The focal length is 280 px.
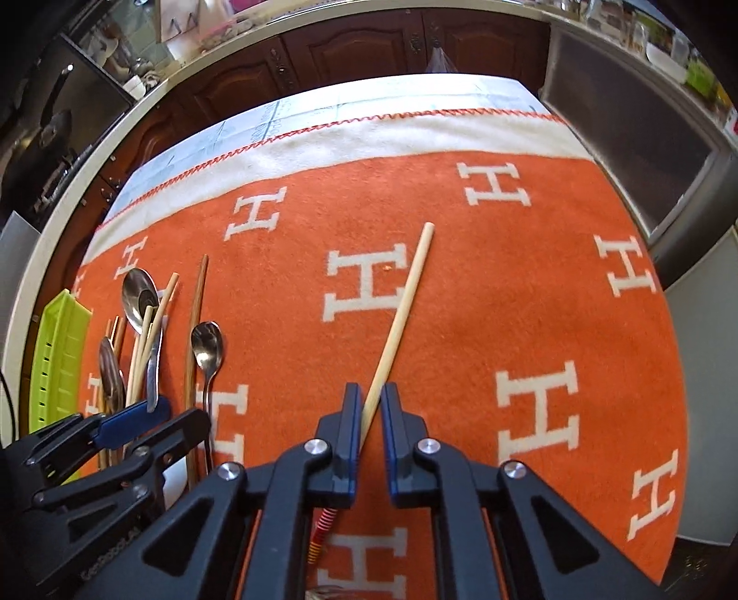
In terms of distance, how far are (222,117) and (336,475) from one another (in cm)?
94.9

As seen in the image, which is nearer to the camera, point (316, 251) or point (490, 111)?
point (316, 251)

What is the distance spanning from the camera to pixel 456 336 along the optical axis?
133 millimetres

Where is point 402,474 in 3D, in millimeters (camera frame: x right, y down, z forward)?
(9, 45, 72)

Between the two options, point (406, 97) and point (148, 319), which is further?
point (406, 97)

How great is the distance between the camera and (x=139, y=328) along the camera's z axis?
0.539 ft

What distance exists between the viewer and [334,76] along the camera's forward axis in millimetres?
556

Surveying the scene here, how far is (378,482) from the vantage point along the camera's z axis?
0.114 m

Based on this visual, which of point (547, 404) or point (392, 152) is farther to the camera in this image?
point (392, 152)

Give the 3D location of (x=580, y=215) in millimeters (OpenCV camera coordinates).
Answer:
(145, -71, 145)

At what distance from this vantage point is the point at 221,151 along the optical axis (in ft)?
0.832

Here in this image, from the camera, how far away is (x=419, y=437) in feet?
0.291

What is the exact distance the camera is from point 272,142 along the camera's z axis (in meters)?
0.227

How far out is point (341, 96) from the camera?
0.840 feet

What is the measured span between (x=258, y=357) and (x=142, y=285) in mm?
125

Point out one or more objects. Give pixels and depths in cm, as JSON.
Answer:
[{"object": "orange cloth", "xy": [530, 286], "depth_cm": 13.4}, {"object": "pale chopstick", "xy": [401, 314], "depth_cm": 14.1}]

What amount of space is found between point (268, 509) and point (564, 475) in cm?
13.0

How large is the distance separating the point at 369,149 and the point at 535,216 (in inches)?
5.30
